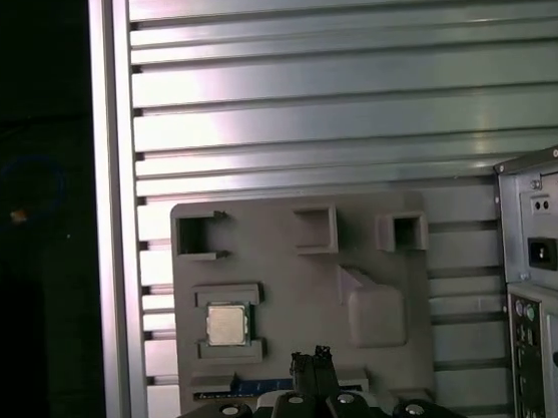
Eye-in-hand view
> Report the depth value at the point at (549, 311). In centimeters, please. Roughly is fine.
27 centimeters
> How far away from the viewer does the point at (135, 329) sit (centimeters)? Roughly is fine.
35 centimeters
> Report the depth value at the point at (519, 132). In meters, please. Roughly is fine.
0.34 meters
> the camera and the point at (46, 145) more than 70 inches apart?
Nope
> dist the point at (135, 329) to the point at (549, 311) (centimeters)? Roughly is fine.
33 centimeters
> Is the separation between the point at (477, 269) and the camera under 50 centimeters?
Yep
